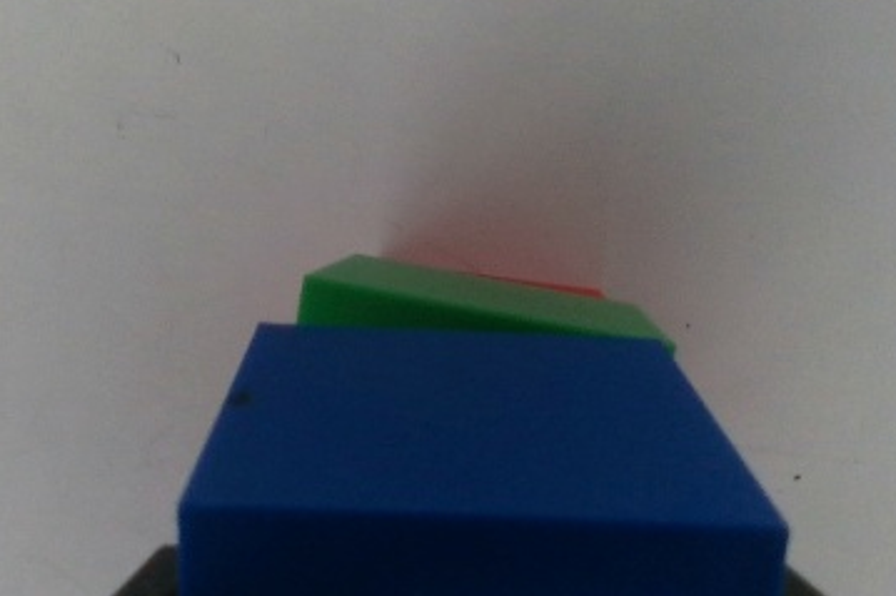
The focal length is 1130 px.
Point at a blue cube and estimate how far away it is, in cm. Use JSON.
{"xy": [485, 532], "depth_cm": 10.0}
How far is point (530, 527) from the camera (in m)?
0.100
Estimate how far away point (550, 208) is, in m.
0.243
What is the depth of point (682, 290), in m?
0.244
